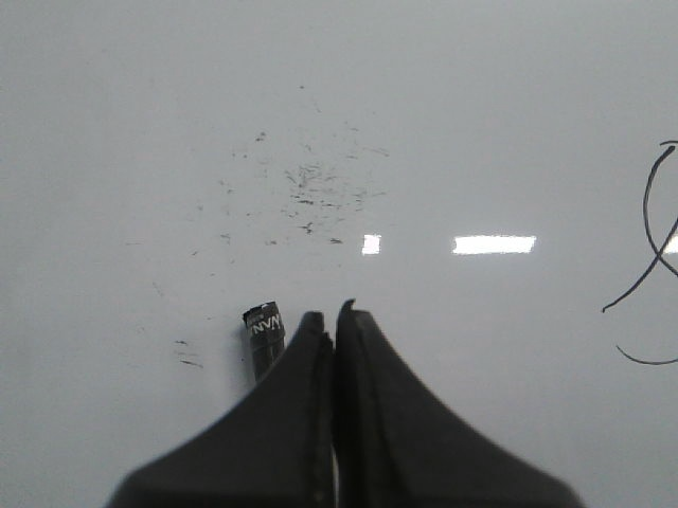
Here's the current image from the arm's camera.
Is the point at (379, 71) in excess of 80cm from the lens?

no

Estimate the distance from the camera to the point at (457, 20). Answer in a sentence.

The depth of the point at (457, 20) is 33.9cm.

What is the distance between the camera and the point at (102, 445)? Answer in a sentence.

The camera is separated from the point at (102, 445) by 31.2cm.

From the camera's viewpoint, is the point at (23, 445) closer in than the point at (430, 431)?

no

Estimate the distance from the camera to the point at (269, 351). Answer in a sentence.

In this image, the depth of the point at (269, 351) is roughly 29.3cm.

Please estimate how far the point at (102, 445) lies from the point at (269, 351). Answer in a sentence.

Measured point to point, the point at (102, 445) and the point at (269, 351) are 12.0cm apart.

